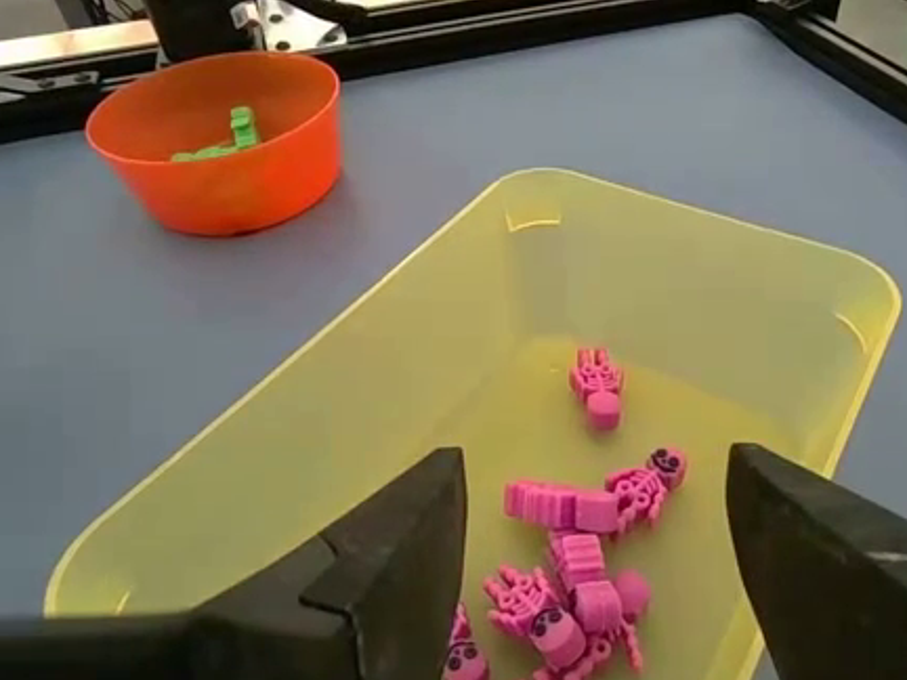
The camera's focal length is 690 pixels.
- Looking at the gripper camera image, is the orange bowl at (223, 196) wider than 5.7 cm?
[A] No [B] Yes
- B
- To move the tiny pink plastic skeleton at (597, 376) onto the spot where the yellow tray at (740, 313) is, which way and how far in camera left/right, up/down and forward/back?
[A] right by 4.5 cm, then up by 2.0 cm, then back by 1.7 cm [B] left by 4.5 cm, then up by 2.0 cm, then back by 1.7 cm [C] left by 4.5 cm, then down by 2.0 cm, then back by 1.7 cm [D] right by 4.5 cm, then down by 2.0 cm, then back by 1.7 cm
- A
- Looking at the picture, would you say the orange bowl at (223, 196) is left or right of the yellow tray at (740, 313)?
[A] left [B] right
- A
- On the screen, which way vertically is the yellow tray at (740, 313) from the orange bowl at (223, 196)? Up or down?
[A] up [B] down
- B
